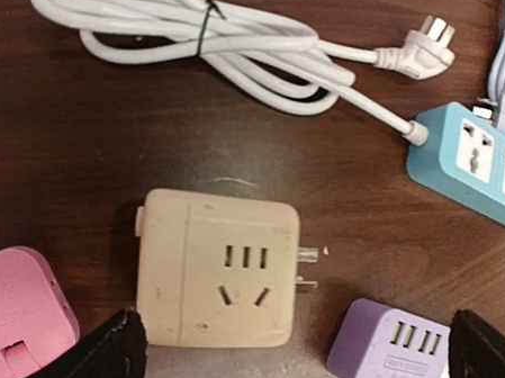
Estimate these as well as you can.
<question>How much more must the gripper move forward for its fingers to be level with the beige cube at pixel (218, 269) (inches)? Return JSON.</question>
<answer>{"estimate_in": 1.2}</answer>
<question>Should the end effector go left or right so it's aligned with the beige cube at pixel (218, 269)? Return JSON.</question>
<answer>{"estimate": "left"}</answer>
